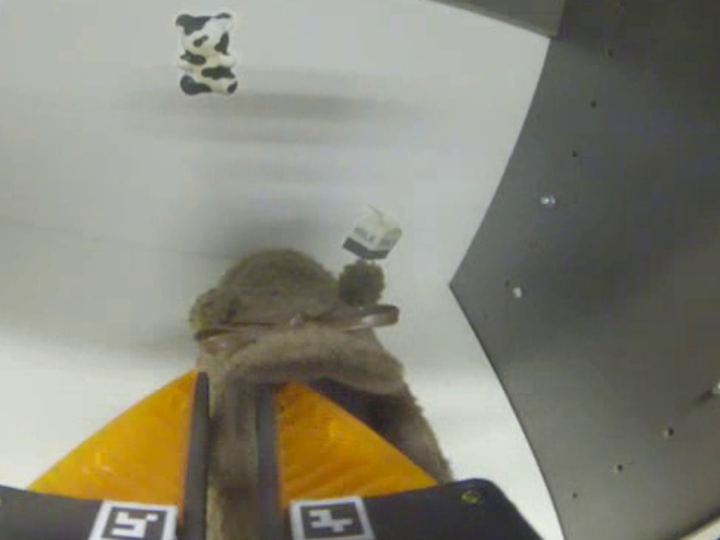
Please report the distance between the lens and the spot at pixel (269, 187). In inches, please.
around 11 inches
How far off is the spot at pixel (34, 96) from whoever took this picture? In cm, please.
around 21 centimetres
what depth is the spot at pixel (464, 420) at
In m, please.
around 0.26 metres
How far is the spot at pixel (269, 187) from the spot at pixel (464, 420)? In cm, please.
around 20 centimetres
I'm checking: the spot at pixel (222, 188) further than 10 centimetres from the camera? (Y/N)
Y
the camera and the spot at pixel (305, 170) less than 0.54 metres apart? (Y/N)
Y
